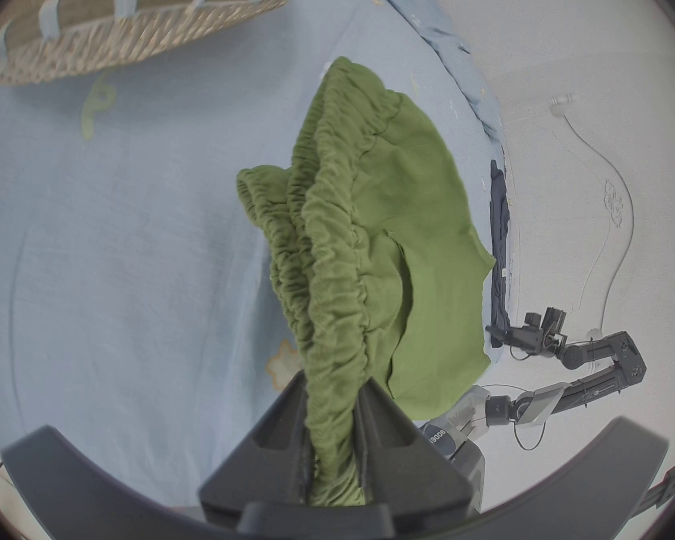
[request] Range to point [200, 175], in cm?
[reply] approximately 9.9cm
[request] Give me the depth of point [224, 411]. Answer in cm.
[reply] approximately 11.0cm
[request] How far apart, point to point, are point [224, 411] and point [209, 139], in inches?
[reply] approximately 6.8in
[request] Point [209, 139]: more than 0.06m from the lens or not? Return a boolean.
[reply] true
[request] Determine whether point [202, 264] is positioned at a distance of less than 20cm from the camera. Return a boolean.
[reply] true
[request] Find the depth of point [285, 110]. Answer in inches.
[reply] approximately 5.0in
